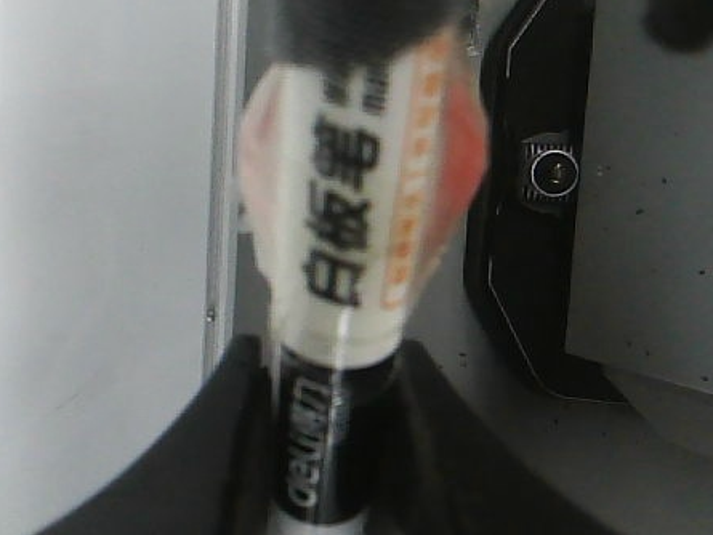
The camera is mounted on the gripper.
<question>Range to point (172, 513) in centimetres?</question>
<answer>Around 7.4 cm.</answer>
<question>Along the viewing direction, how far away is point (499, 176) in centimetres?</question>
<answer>Around 93.1 cm.</answer>
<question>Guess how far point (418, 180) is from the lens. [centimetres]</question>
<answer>Around 7.8 cm.</answer>
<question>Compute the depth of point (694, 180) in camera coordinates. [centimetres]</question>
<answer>Around 63.5 cm.</answer>
